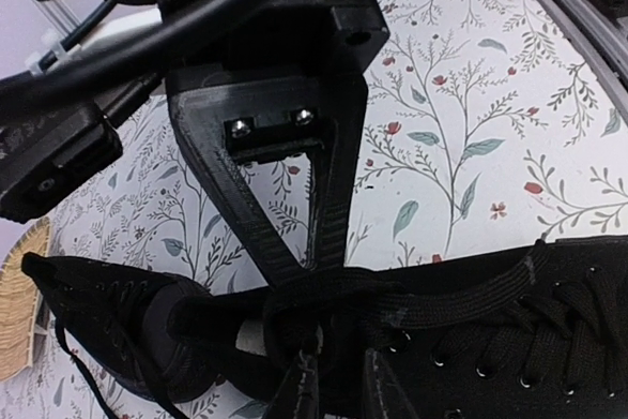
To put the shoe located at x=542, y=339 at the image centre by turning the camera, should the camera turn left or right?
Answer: Right.
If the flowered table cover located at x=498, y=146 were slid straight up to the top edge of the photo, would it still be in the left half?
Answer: No.
